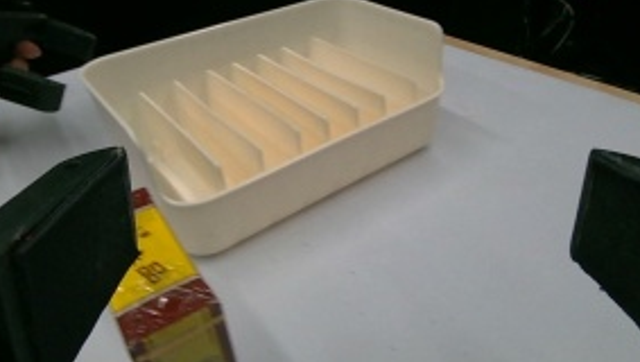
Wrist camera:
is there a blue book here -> no
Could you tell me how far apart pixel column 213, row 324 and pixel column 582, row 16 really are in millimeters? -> 1946 millimeters
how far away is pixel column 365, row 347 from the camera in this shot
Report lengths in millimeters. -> 251 millimeters
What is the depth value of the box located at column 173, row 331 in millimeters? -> 119 millimeters
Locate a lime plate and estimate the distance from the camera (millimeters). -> lime plate not found
